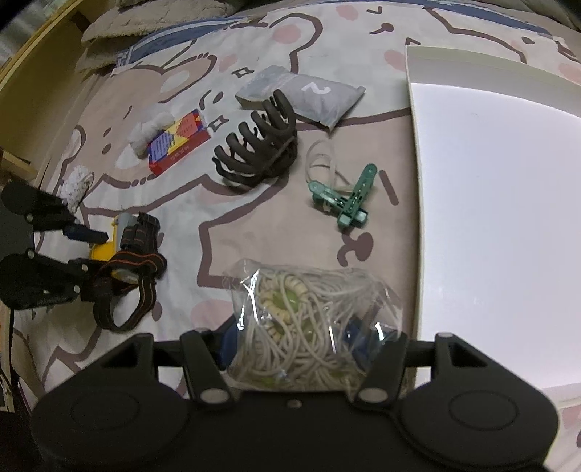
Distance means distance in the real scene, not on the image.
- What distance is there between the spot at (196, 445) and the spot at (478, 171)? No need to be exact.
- Approximately 26 centimeters
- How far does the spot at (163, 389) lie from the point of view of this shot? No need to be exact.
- Approximately 5 centimeters
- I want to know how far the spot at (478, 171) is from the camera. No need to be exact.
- Approximately 19 centimeters
